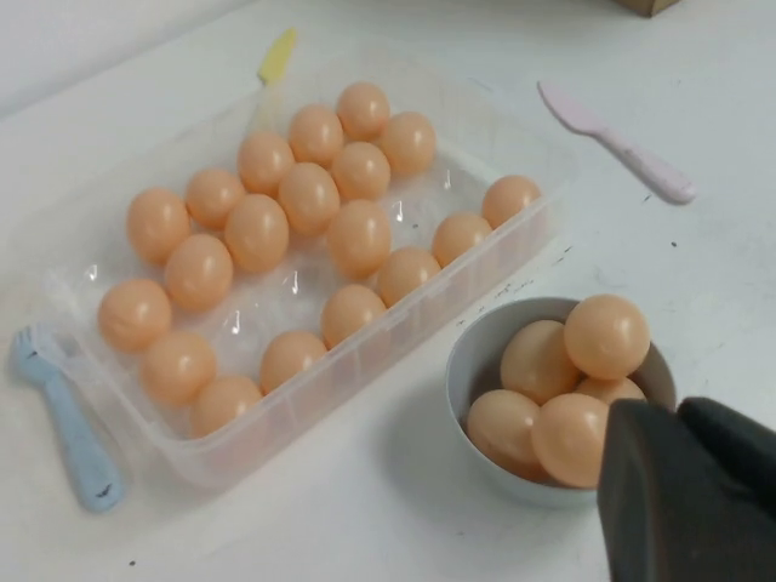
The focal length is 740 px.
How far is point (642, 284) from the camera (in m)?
0.487
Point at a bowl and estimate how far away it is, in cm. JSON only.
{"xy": [475, 357], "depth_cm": 42.5}
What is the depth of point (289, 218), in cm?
50.7
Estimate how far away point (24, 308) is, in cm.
53.1
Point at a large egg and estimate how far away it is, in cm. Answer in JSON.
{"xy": [158, 224], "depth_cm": 49.2}
